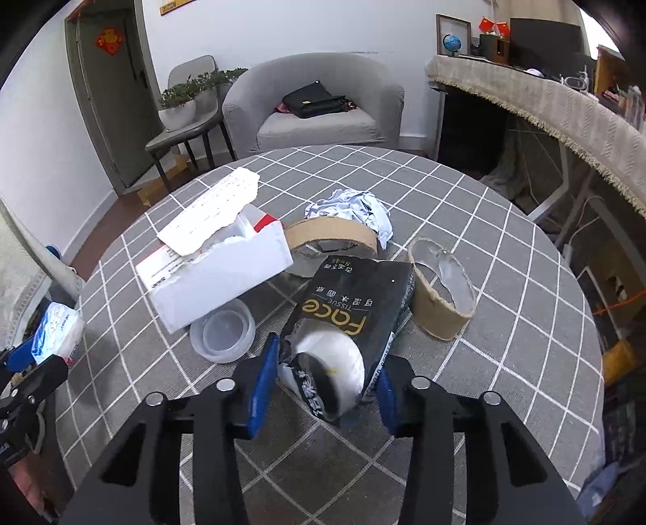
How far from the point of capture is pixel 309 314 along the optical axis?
11.4 cm

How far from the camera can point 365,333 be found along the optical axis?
10.0 centimetres

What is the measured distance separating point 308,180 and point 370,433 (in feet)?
0.750

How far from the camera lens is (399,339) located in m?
0.128

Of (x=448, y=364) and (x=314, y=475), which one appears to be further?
(x=448, y=364)

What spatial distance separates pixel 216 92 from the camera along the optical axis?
1036mm

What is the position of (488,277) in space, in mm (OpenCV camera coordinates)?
(117, 3, 147)

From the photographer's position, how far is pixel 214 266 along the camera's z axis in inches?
4.12

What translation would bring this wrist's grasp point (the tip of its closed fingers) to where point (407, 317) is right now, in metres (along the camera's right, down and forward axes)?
(0.048, -0.010, 0.007)

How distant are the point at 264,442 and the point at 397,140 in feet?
3.492

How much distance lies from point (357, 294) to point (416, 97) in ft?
5.334

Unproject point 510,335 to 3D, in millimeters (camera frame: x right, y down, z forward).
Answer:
(115, 39, 117)

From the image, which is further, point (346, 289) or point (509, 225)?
point (509, 225)

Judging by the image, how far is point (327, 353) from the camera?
9.9cm

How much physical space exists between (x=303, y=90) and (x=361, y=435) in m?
1.388

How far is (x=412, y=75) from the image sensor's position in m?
1.062

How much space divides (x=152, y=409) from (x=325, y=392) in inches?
2.64

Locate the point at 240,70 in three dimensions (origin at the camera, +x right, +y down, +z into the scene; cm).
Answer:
(-44.1, -108.8, 94.6)

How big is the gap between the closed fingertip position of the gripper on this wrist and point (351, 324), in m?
0.031

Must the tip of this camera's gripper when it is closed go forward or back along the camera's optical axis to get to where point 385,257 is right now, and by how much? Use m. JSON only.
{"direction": "forward", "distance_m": 0.038}

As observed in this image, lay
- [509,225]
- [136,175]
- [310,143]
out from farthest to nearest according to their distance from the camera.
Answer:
[136,175]
[310,143]
[509,225]

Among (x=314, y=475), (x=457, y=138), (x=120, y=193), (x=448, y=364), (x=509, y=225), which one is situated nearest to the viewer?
(x=314, y=475)

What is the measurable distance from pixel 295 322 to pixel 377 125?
96.9 centimetres

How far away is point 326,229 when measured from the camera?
0.136m

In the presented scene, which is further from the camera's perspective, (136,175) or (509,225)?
(136,175)

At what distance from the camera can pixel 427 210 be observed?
0.651 ft

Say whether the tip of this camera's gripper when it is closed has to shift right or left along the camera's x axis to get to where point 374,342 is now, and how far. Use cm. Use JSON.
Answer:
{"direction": "right", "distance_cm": 2.0}
